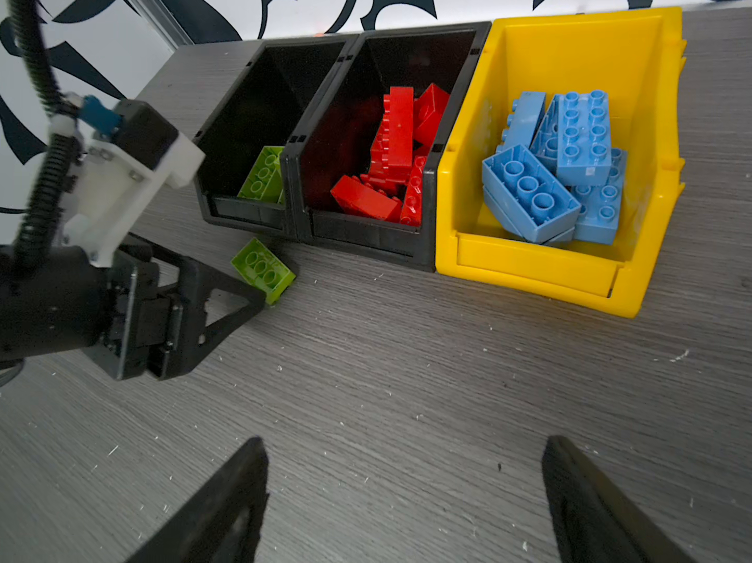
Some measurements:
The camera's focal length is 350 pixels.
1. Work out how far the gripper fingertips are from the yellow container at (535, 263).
About 13.8 centimeters.
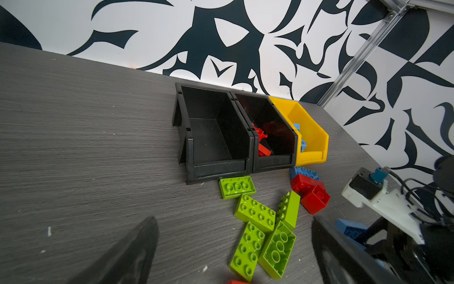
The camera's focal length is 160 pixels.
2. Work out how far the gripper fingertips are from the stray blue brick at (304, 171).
About 31.7 centimeters.
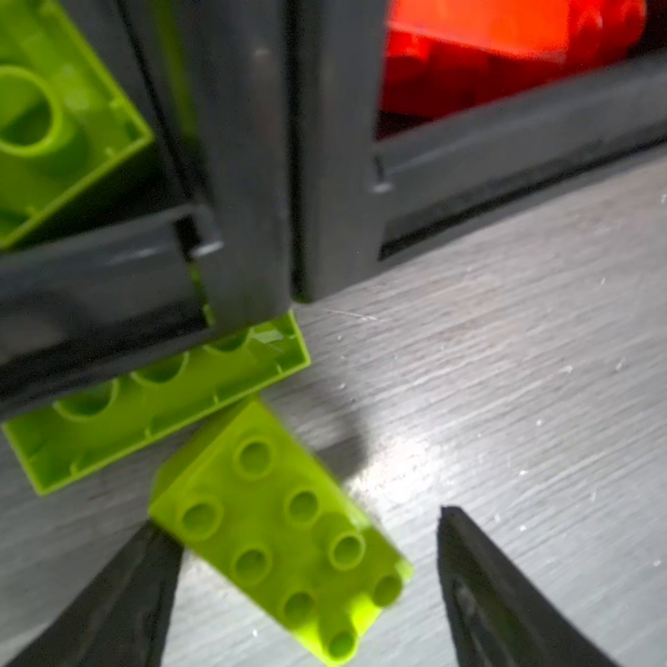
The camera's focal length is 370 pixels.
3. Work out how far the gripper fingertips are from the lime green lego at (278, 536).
About 1.3 centimeters.
